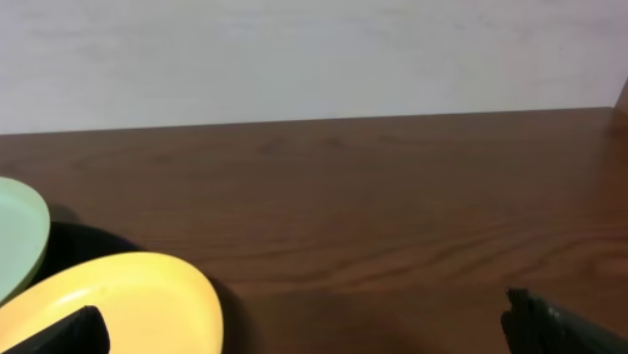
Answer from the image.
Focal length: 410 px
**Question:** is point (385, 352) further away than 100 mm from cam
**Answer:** yes

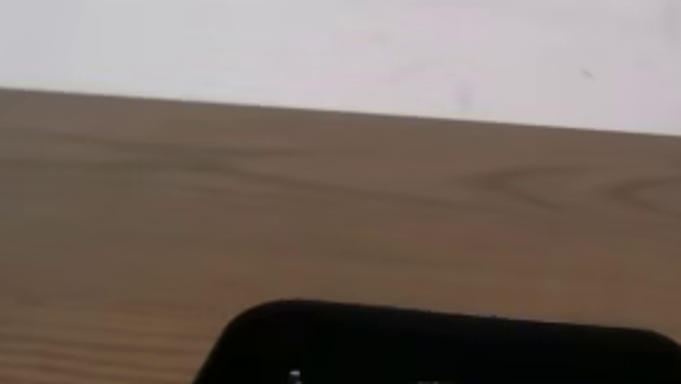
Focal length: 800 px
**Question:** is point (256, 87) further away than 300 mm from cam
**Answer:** yes

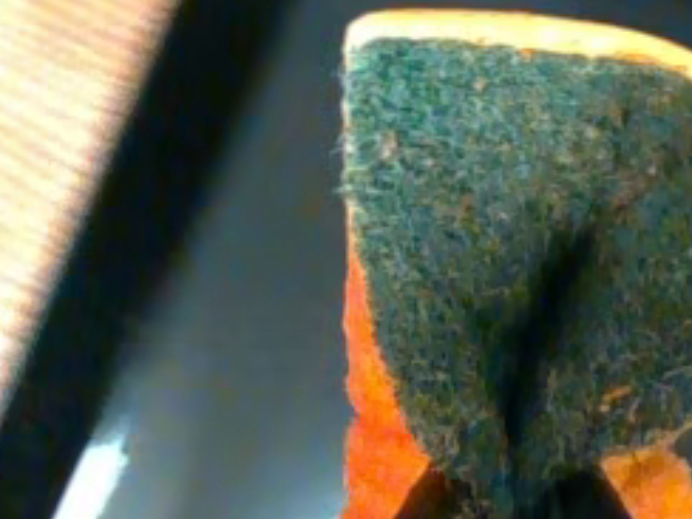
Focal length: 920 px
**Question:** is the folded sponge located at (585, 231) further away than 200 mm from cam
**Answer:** no

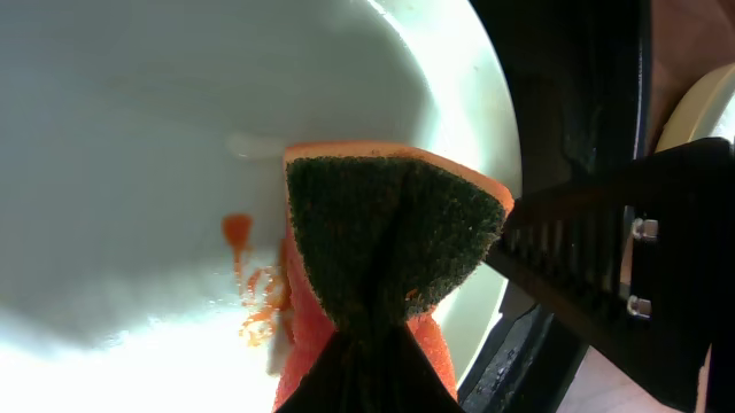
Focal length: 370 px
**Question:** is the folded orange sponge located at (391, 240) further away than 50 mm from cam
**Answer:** yes

